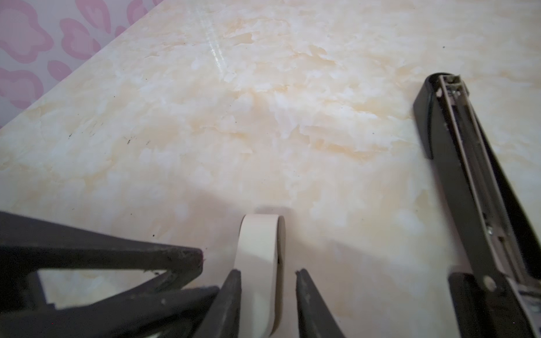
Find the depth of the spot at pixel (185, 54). 29.1 centimeters.
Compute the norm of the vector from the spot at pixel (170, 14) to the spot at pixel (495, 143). 49.7 centimeters.
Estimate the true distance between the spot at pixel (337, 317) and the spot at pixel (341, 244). 4.0 centimeters.
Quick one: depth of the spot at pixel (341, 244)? 13.5 centimeters.
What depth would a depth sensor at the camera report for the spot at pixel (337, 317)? 11.6 centimeters.
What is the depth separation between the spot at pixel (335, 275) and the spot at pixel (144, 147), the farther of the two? 8.4 centimeters.
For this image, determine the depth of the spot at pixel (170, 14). 37.0 centimeters.
